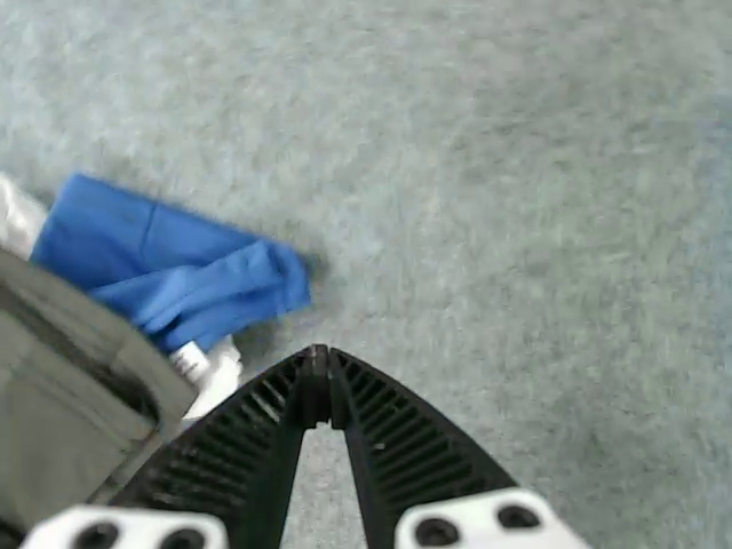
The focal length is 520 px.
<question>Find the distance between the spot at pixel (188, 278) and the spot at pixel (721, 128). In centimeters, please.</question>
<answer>26.9 centimeters</answer>
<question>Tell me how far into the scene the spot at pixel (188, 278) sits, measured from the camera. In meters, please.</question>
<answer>0.230 meters</answer>
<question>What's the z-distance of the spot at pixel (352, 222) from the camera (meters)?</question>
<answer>0.269 meters</answer>
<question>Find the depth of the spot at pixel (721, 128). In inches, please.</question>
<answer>10.2 inches</answer>
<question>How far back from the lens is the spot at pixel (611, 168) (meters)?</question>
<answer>0.262 meters</answer>
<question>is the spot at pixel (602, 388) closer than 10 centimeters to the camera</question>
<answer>no</answer>
